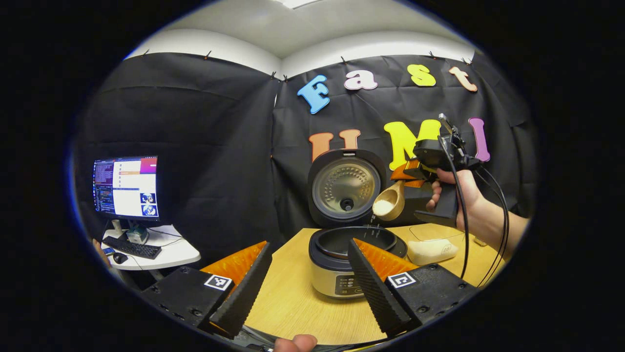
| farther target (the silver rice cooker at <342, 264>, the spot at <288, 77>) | spot at <288, 77> |
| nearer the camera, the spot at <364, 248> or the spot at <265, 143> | spot at <364, 248> |
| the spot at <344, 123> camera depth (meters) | 0.843 |
